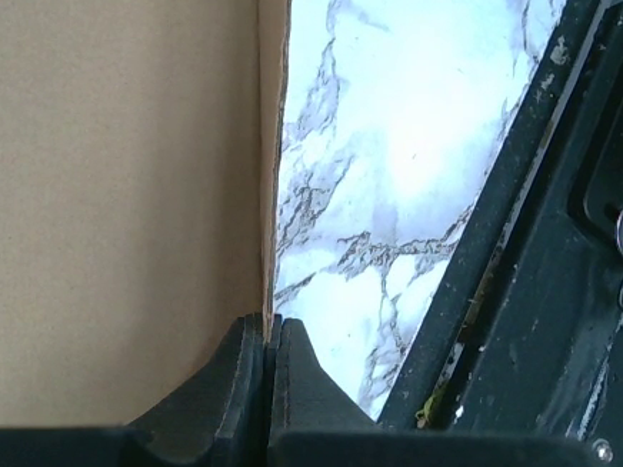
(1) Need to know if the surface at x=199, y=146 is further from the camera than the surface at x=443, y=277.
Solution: no
